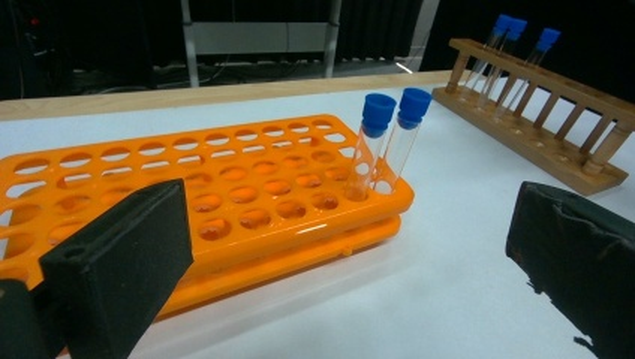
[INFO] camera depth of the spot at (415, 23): 253 cm
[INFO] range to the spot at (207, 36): 154 cm
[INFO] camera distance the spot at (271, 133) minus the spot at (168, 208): 20 cm
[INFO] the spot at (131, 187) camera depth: 19 cm
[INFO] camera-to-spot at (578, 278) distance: 7 cm
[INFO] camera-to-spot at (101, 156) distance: 21 cm
